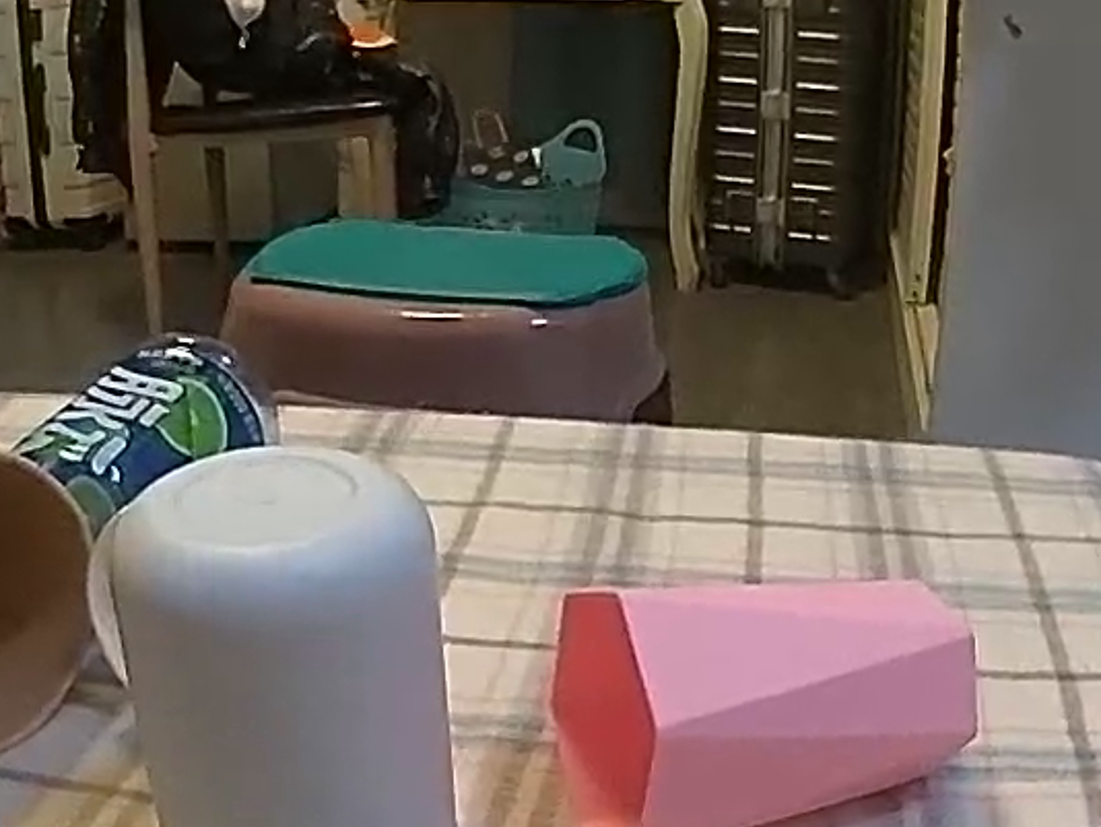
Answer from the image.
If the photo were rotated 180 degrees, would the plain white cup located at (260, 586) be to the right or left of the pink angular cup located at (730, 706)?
Right
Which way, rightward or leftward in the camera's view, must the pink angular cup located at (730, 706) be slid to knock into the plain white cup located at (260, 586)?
Leftward
